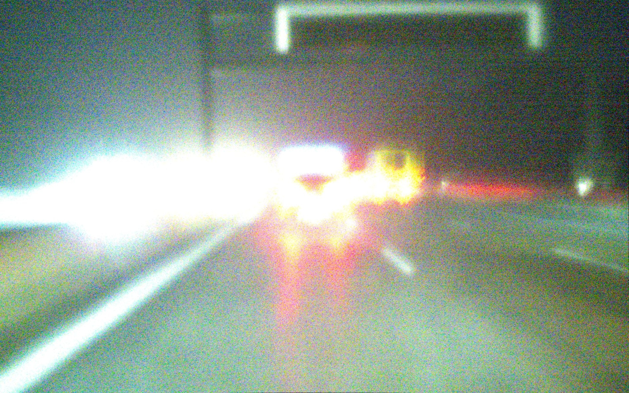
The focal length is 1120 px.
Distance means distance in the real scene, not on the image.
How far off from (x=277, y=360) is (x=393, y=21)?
4634 cm

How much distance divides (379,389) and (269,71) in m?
46.9

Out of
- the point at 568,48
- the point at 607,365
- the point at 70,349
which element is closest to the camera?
the point at 607,365

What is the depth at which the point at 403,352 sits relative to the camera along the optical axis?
9.80 metres

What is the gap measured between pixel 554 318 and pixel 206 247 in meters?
12.6

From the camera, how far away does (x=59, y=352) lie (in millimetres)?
9679

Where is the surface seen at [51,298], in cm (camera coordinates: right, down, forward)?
(-311, 126, 1337)

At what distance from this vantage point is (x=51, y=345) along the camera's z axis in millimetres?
9702

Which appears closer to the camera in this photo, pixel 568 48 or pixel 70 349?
pixel 70 349

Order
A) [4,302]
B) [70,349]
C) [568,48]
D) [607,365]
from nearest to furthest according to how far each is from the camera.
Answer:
[607,365] → [70,349] → [4,302] → [568,48]

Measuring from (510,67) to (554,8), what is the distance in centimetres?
352

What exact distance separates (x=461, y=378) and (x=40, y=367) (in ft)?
10.9

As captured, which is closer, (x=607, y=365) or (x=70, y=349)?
(x=607, y=365)

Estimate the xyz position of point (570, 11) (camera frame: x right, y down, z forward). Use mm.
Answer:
(12357, -8606, 53794)

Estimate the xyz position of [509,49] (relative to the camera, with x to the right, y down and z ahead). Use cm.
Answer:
(950, -686, 5419)

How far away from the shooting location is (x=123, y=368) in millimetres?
8901

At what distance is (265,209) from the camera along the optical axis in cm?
3026

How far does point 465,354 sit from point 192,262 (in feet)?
34.4

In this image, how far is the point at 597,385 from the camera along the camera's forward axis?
27.0ft

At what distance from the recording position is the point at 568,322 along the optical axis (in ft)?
39.0

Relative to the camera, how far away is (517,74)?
54.4 metres

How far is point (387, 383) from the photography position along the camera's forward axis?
8.33 m

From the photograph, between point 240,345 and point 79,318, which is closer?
point 240,345
